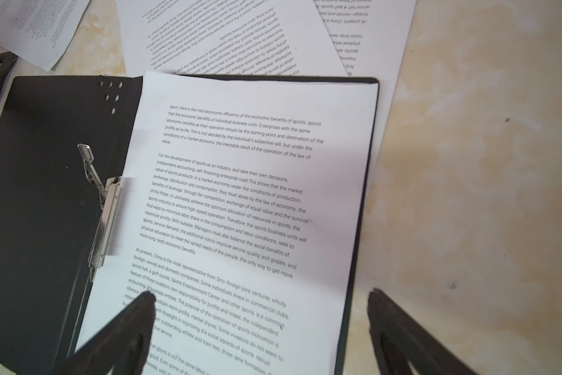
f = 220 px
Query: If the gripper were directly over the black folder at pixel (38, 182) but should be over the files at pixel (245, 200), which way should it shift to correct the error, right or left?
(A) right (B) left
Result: (A)
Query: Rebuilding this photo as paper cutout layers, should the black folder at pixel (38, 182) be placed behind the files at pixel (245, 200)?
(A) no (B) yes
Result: (B)
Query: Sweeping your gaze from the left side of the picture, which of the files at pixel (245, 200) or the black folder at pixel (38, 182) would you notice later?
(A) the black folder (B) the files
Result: (B)
